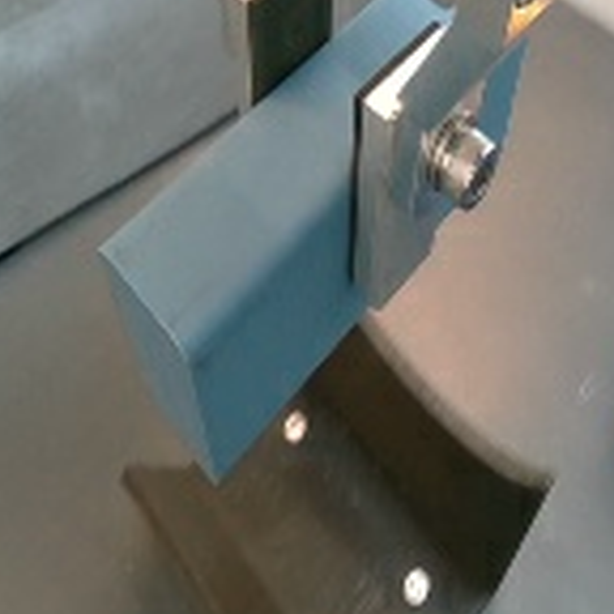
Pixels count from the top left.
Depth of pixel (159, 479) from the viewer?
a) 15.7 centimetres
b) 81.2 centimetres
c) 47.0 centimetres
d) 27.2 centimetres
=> d
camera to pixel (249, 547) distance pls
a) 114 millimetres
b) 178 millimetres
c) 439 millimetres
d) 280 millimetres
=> d
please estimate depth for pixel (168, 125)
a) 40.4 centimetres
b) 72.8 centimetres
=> a
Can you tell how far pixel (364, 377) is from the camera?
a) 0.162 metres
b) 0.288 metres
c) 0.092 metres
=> b
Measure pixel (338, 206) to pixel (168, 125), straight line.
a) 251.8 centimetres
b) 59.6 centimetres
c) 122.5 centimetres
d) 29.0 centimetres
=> d
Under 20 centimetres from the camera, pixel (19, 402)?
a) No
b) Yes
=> a
